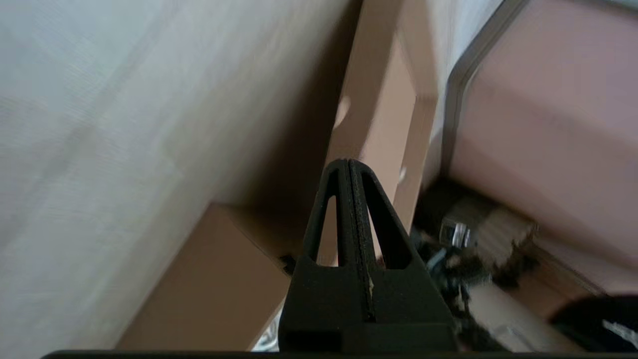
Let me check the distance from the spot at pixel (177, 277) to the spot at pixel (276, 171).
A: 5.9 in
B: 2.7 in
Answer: A: 5.9 in
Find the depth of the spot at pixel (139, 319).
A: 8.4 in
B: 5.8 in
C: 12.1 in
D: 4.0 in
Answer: C: 12.1 in
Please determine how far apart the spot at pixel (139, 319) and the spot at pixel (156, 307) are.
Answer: 0.9 in
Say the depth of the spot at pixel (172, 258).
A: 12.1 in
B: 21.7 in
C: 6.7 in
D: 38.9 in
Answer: A: 12.1 in
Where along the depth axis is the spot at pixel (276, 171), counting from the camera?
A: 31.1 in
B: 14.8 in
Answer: B: 14.8 in
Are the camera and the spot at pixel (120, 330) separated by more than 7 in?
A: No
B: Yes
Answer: B: Yes
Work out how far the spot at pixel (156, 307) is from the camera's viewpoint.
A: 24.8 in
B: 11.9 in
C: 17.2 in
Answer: B: 11.9 in
